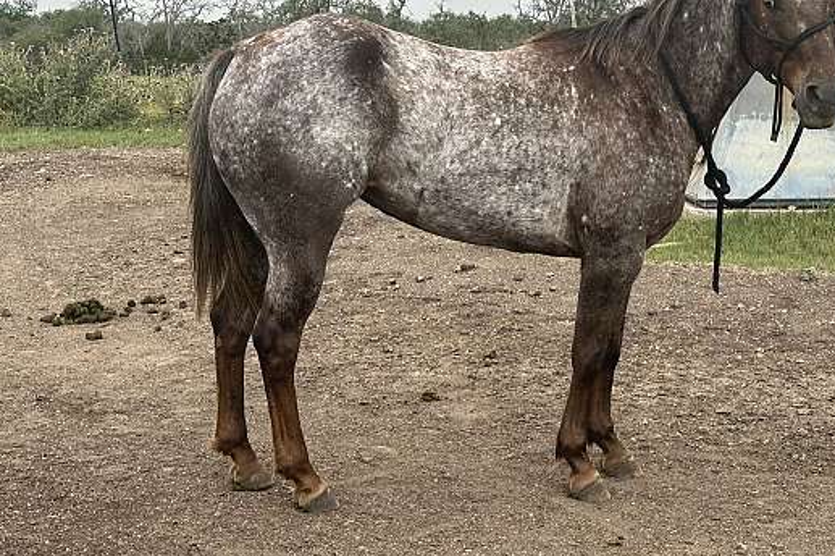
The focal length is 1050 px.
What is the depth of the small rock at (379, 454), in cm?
464.8
